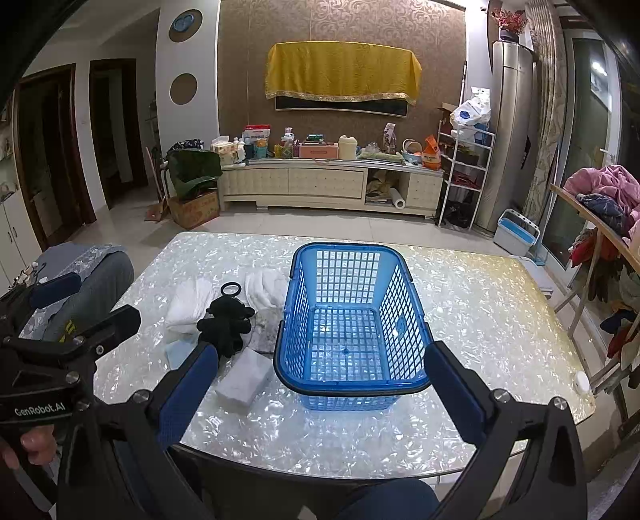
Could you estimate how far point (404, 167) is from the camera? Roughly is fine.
approximately 1.6 meters
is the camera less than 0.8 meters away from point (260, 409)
yep
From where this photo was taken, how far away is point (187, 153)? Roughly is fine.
approximately 1.3 meters
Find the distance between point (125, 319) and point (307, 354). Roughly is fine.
approximately 0.3 meters
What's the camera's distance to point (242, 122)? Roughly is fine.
approximately 1.7 meters
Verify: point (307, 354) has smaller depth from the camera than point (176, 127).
yep
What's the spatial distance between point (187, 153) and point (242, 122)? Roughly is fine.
approximately 0.7 meters
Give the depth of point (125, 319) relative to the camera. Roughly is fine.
approximately 0.1 meters
